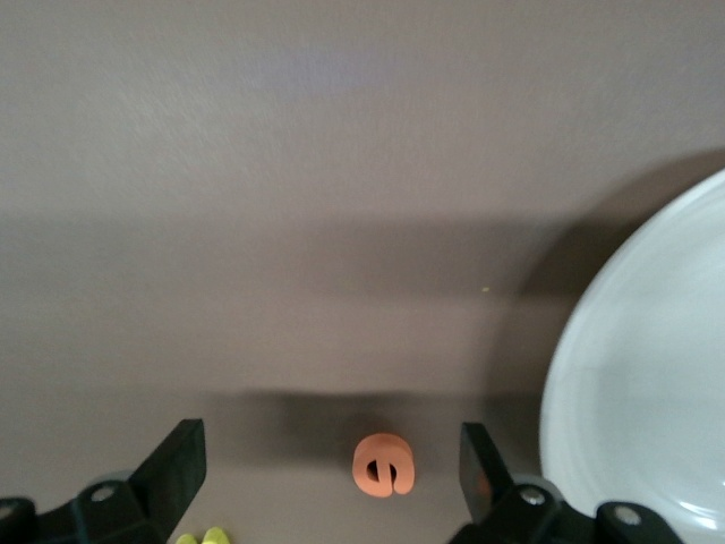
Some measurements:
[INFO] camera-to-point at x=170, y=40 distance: 15.6 cm
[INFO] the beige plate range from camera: 17.2 cm
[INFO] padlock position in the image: Not in this picture
